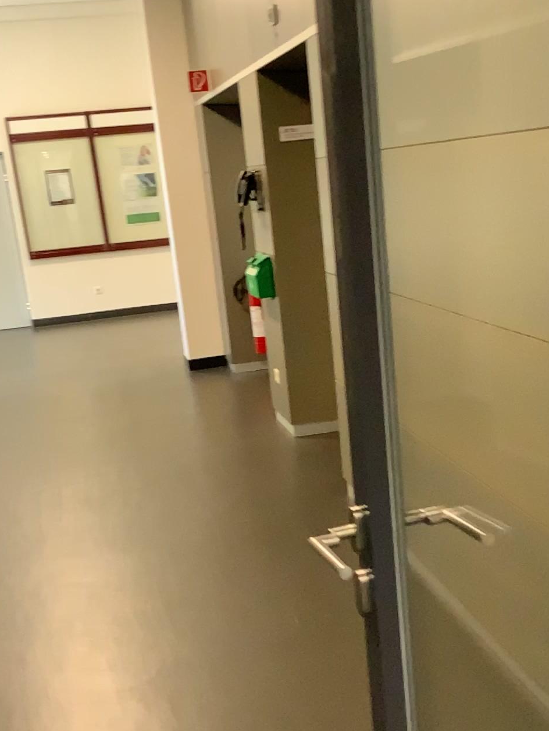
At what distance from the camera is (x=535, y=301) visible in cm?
244

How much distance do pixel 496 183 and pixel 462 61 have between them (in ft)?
1.16

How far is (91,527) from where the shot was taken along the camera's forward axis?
14.4 feet

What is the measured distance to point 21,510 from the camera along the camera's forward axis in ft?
15.4

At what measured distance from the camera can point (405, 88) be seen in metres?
2.87

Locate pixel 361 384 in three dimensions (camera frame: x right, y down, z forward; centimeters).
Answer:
(12, 3, 128)

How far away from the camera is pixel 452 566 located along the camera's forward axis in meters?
3.16

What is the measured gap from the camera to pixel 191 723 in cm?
270

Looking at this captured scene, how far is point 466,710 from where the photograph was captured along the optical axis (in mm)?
2625

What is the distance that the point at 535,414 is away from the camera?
2502 millimetres

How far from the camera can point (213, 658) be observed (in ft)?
10.1

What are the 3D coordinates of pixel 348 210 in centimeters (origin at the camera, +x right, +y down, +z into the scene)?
(10, -21, 124)

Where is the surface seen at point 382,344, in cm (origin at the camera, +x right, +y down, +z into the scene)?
(15, -3, 127)

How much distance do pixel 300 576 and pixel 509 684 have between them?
1.13 metres

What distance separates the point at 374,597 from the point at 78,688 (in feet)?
6.31
